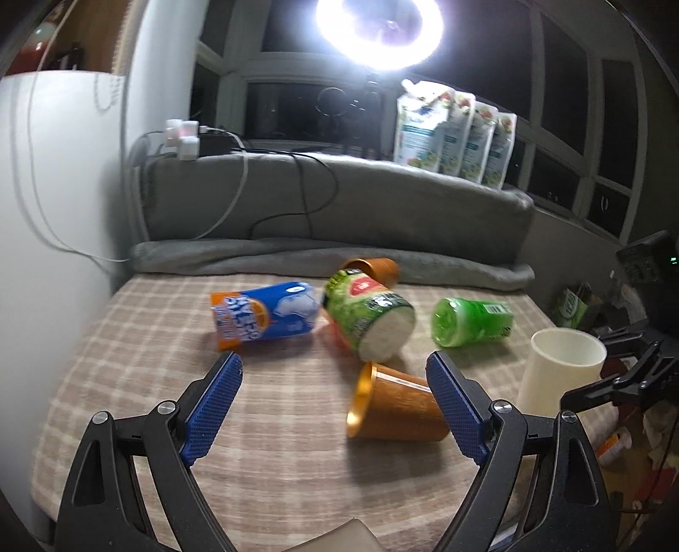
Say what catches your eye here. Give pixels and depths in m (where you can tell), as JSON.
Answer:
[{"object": "checked blanket", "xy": [140, 339], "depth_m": 0.264}, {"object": "ring light", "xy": [380, 29]}, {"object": "orange cup", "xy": [394, 402], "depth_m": 0.179}, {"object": "grey cushion", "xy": [339, 204], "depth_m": 0.431}, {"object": "green plastic bottle", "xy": [470, 321], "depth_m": 0.294}]

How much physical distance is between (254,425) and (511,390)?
30.4 centimetres

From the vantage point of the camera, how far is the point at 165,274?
1.298 feet

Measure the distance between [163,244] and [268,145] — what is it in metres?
0.825

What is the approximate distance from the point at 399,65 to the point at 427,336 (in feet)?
1.720

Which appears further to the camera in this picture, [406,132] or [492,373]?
[406,132]

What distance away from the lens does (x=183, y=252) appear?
1.284 feet

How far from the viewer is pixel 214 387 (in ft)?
0.273

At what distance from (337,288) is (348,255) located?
144 mm

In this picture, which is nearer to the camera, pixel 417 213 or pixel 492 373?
pixel 492 373

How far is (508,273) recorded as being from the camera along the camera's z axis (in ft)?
1.550

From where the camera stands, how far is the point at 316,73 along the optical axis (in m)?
0.858

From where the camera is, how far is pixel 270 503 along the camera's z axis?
0.471 ft

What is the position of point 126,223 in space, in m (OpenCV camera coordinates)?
(-0.425, -0.120, 0.397)

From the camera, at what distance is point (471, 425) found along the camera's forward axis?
6.6cm

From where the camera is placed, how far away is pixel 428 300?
42.7cm

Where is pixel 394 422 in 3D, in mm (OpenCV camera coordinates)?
(45, 108, 177)

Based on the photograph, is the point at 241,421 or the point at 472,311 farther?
the point at 472,311
